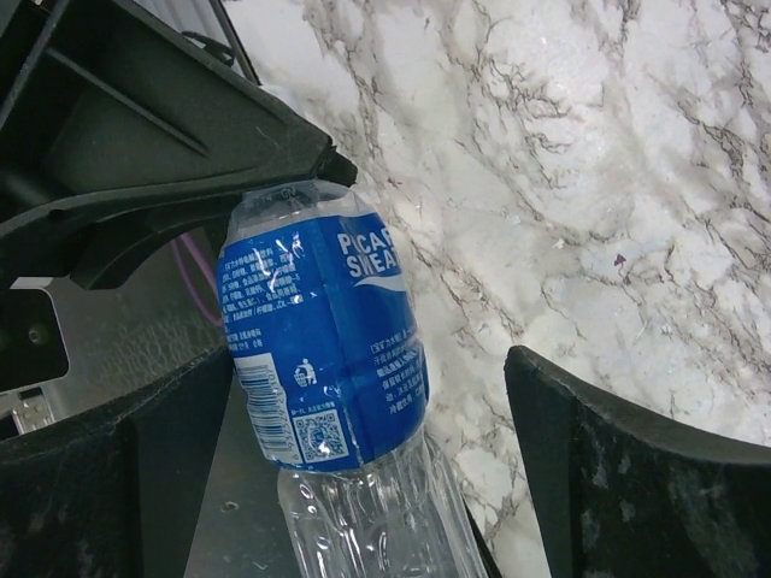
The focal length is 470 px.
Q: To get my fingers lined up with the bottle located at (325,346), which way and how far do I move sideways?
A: Left 1.1 centimetres.
